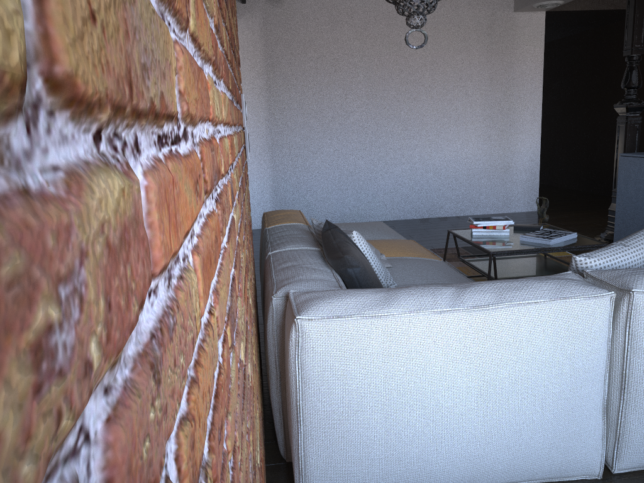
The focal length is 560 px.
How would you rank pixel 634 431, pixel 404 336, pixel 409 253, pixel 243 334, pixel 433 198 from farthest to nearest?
1. pixel 433 198
2. pixel 409 253
3. pixel 634 431
4. pixel 404 336
5. pixel 243 334

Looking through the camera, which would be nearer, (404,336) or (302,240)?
(404,336)

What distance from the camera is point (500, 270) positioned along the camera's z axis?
3718mm

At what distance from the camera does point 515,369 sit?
1.71 meters

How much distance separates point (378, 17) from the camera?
254 inches

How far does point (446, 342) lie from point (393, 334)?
0.17 m

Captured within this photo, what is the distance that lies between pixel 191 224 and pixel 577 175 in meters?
9.56

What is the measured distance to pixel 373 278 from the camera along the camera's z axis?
2.28 meters

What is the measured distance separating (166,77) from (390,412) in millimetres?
1541

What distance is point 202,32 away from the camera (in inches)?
20.8

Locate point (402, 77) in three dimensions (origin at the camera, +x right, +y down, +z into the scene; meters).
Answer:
(0.96, -1.99, 6.64)

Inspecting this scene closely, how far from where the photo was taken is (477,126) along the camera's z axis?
6862mm

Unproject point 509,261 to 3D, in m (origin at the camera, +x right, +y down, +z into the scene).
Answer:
(1.33, 0.11, 3.95)

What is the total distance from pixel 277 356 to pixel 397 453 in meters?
0.53

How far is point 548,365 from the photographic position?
5.65 ft

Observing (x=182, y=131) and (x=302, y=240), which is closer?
(x=182, y=131)

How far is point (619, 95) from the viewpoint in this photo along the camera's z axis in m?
7.75

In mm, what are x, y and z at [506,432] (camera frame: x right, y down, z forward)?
(573, 581, 1731)

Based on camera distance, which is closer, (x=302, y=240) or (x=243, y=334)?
(x=243, y=334)

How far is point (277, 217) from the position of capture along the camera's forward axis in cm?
353

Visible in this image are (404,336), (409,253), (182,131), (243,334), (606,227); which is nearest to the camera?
(182,131)

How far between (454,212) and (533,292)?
542 cm

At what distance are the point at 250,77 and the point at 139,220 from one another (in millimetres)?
6571
